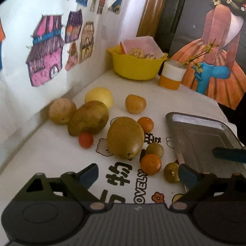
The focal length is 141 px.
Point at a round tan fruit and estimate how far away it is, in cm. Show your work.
Position in the image: (135, 104)
Opposite edges: (125, 102), (145, 107)
Span in the image = √((145 - 125)² + (107 - 102)²) = 21 px
Physical span ≈ 4.6 cm
Distance = focal length · physical span / span in the image = 141 · 4.6 / 21 = 30.9 cm
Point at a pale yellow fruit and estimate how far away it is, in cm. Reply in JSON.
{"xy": [99, 97], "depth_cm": 24.9}
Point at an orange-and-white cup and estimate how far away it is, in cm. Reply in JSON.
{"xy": [172, 76], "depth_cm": 44.9}
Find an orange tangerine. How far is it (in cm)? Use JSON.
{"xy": [151, 163], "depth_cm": 19.2}
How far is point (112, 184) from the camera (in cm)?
17.2
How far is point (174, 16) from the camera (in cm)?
56.7
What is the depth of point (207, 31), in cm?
57.8
